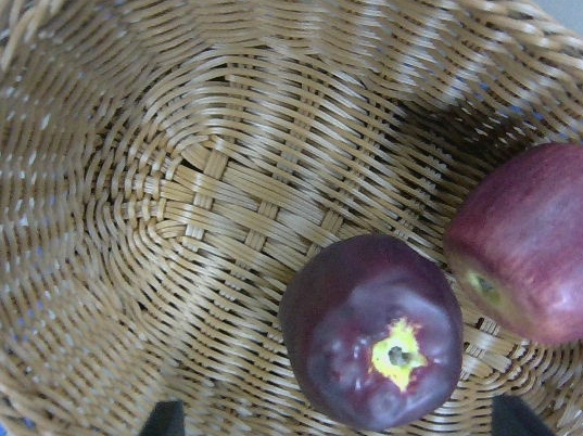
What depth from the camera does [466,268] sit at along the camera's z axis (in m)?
0.217

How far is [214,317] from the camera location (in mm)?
254

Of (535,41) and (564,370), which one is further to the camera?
(564,370)

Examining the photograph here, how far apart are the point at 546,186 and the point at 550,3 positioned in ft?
0.380

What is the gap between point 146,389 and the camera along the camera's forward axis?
0.238 metres

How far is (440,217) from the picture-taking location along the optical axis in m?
0.255

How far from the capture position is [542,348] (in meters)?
0.268

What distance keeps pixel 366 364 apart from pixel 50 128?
0.160 meters

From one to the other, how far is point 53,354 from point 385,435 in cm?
17.3

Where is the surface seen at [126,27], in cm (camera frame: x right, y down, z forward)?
(-6.6, -7.6, 20.3)

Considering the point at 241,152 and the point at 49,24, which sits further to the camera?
the point at 241,152

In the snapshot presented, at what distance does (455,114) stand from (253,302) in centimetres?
13.4

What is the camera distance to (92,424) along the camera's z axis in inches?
8.29

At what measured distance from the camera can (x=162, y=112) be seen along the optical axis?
236 mm

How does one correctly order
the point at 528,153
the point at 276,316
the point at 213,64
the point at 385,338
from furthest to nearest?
the point at 276,316 → the point at 213,64 → the point at 528,153 → the point at 385,338

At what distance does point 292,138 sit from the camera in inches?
9.47

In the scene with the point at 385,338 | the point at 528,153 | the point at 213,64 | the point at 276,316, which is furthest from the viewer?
the point at 276,316

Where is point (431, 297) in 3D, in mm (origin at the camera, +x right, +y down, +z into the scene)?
(50, 28, 179)

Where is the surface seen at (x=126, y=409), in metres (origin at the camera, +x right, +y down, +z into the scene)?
(-0.075, 0.087, 0.227)

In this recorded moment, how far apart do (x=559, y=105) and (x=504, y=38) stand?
0.134 feet

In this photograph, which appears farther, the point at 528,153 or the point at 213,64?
the point at 213,64

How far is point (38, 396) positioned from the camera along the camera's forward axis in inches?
7.86

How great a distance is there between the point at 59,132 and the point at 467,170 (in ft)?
0.626
